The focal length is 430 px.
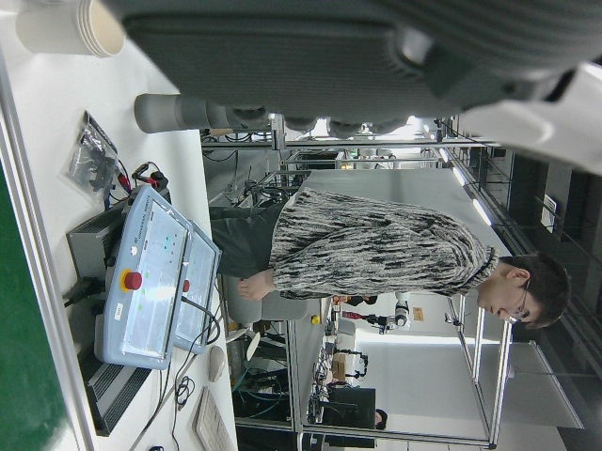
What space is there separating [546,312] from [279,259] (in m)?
0.790

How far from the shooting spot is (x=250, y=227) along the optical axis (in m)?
1.380

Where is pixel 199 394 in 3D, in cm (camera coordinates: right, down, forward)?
(-28.7, 47.8, 121.7)

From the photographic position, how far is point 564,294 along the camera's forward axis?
1.240m

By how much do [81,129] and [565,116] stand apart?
2.550 ft

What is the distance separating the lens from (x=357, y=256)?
1252 mm

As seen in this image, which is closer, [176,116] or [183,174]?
[176,116]

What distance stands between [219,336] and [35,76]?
0.883 metres

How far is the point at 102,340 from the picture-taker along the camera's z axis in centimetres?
68.4

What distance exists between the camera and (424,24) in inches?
2.59

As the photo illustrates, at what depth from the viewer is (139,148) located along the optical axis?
0.904 meters

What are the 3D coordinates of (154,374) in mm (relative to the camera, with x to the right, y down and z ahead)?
(-325, 332, 956)

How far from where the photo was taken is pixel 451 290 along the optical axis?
130.0 cm

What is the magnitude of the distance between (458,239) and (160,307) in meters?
0.857

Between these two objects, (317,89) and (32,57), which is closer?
(317,89)

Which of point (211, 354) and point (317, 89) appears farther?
point (211, 354)

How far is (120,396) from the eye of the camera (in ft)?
2.450

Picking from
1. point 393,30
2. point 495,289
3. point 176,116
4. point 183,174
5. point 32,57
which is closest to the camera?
point 393,30

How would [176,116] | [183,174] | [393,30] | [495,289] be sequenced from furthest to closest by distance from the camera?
[495,289] > [183,174] > [176,116] > [393,30]

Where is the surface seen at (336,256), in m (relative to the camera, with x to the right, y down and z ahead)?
(0.098, 0.094, 1.256)

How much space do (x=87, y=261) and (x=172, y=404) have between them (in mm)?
510

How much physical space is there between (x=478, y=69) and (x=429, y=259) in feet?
4.015

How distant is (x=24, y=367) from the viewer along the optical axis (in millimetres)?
305
